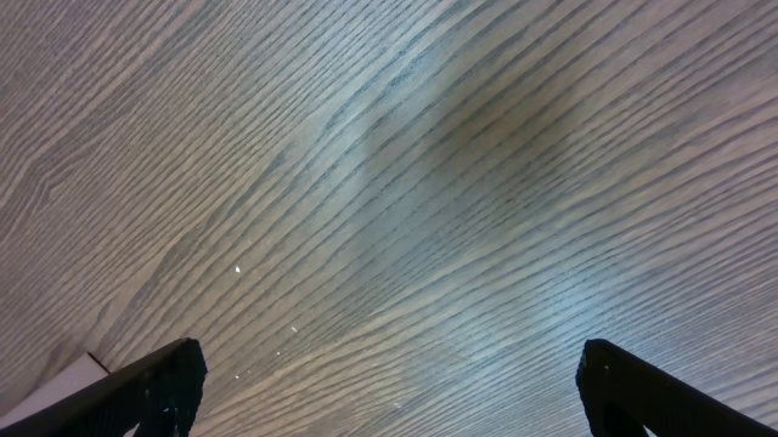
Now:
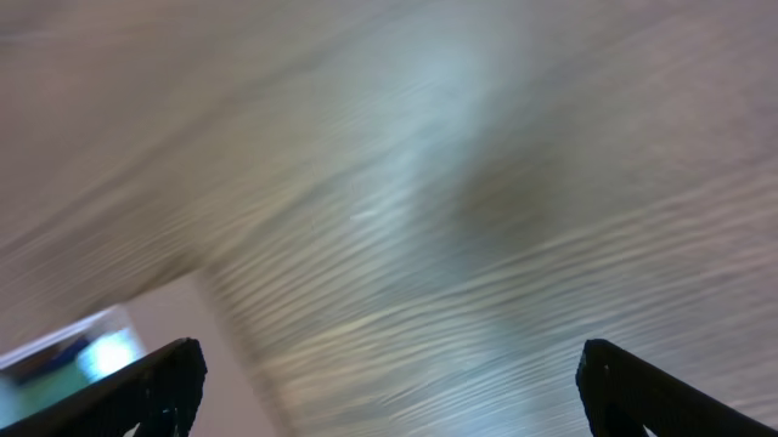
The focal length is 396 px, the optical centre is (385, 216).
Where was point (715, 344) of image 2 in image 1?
[655, 343]
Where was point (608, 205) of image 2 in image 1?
[509, 215]
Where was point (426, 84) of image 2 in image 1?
[261, 109]
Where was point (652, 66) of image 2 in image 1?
[527, 37]
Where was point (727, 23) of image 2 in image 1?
out of view
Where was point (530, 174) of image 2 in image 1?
[411, 194]
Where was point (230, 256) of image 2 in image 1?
[116, 335]
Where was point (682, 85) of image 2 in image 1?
[569, 56]
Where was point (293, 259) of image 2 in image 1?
[181, 327]
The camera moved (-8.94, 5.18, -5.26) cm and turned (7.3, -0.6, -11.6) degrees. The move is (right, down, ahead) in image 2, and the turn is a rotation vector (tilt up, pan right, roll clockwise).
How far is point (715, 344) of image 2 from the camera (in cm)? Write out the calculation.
Match in image 1: (655, 343)
Lens distortion: small
With the camera's turn undone = (655, 343) rotated by (-7.3, 0.6, 11.6) degrees = (639, 459)
Shift in y = 459 - 344 = 115 px
Pixels from centre = 459 - 216 = 243 px
Depth = (focal length * move down - pixels from centre * move ahead) / shift = (396 * 5.18 - 243 * (-5.26)) / 115 = (2051.28 - (-1278.18)) / 115 = 3329.46 / 115 = 29.0 cm
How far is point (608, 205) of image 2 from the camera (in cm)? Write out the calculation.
Match in image 1: (509, 215)
Lens distortion: small
With the camera's turn undone = (509, 215) rotated by (-7.3, 0.6, 11.6) degrees = (508, 291)
Shift in x = 508 - 608 = -100 px
Pixels from centre = 508 - 385 = 123 px
Depth = (focal length * move right - pixels from centre * move ahead) / shift = (396 * (-8.94) - 123 * (-5.26)) / (-100) = (-3540.24 - (-646.98)) / (-100) = -2893.26 / (-100) = 28.9 cm
